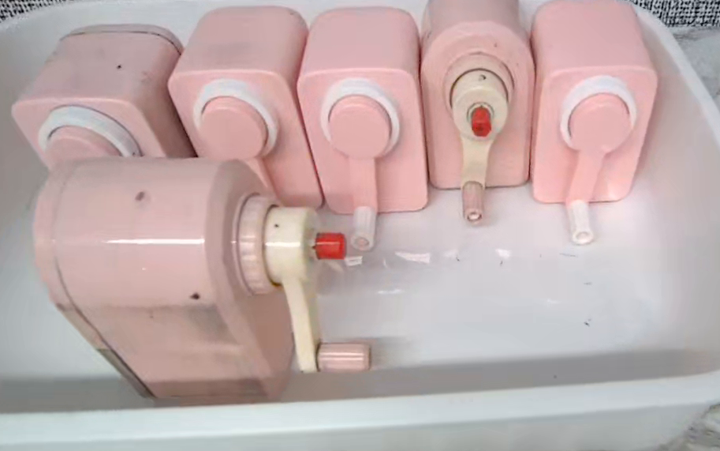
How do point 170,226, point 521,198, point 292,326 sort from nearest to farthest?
point 170,226 < point 292,326 < point 521,198

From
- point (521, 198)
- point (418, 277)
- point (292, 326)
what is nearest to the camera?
point (292, 326)

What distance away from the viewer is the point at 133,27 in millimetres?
297

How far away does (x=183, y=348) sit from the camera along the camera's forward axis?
20.6cm

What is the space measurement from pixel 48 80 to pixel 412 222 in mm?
164

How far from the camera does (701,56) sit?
37.2cm

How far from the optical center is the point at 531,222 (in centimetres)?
27.2

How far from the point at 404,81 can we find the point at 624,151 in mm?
111

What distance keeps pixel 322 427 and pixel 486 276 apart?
13.4cm

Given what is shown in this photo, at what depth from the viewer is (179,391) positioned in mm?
226

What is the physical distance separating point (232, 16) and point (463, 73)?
119mm

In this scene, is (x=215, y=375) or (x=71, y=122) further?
(x=71, y=122)

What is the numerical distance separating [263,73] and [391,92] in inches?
2.20

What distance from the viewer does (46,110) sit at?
10.44 inches

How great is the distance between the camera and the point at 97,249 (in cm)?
18.7

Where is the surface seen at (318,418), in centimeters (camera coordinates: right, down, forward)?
(-1.0, 4.9, 14.6)

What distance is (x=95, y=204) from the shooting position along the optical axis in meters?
0.190

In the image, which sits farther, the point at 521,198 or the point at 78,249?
the point at 521,198

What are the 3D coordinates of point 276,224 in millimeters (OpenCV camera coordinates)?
(-26, 1, 193)

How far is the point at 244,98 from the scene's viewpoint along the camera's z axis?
26.2 centimetres

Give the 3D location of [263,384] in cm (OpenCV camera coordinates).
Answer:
(-3.6, 5.9, 21.8)

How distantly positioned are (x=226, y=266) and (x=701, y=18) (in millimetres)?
455

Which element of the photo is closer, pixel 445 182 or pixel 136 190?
pixel 136 190
